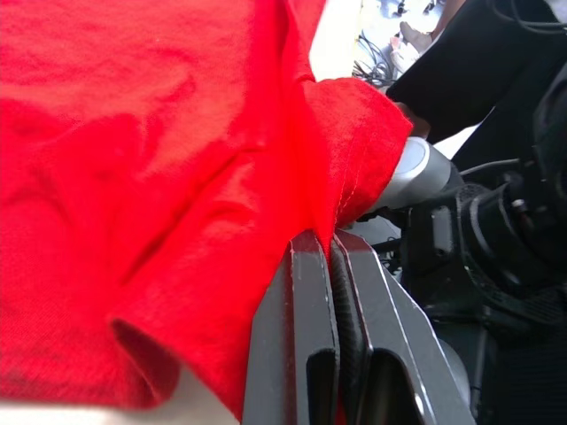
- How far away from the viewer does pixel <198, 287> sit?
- 82 millimetres.
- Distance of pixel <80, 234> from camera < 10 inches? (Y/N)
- Y.
